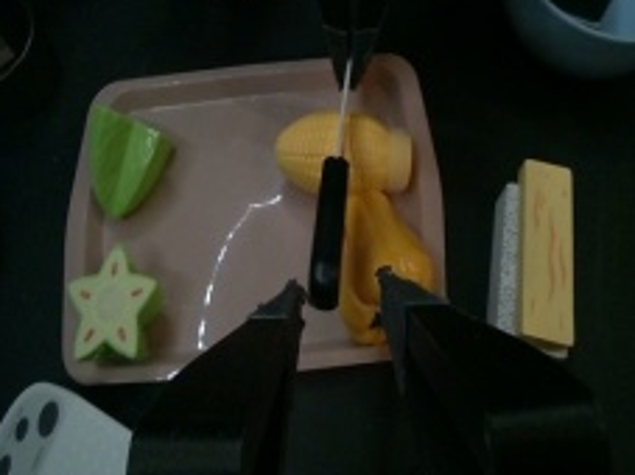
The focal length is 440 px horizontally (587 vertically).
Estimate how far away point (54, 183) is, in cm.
28.2
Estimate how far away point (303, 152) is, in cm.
24.1
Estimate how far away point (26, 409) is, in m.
0.220
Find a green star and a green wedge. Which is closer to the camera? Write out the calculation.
Green star: pixel (107, 303), depth ≈ 22.7 cm
Green wedge: pixel (124, 157), depth ≈ 25.0 cm
Depths: 22.7 < 25.0
Closer to the camera: green star
